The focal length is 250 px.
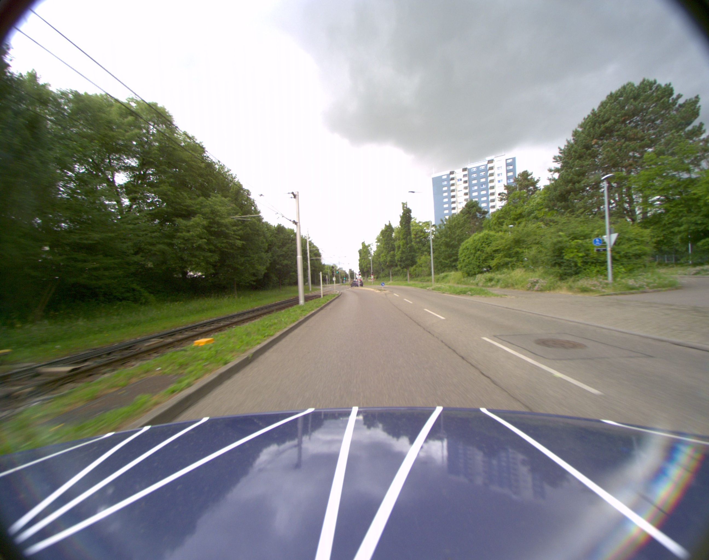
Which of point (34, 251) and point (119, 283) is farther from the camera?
point (119, 283)

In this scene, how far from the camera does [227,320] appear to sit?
12.9 metres

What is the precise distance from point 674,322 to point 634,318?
2.59 ft

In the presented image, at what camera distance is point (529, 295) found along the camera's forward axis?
15.4 m

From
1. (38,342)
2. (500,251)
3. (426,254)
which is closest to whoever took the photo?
(38,342)

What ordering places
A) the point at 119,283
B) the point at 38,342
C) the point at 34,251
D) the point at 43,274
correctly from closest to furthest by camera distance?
1. the point at 38,342
2. the point at 34,251
3. the point at 43,274
4. the point at 119,283

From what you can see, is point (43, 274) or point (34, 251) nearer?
point (34, 251)

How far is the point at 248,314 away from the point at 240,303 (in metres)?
6.90

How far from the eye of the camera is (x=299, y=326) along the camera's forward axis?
29.8 ft

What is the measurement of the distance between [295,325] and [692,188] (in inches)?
1222

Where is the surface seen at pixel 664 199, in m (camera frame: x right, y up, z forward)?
(25.75, 6.94, 20.80)

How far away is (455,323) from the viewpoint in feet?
27.6

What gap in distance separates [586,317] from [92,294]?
2624cm

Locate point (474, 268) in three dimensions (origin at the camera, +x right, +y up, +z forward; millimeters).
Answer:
(13134, 1525, 27436)

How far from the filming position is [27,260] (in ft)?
38.3

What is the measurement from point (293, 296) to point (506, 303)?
2293 cm

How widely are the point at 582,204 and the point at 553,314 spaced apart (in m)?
24.0

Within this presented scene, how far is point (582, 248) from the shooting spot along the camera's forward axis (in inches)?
575

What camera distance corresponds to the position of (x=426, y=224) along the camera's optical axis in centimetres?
5158

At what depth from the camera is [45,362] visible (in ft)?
21.8

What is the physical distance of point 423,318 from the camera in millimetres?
9708

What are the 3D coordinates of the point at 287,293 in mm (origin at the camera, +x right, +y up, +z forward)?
(-9202, -1394, 33314)

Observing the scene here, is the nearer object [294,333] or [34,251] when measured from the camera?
[294,333]
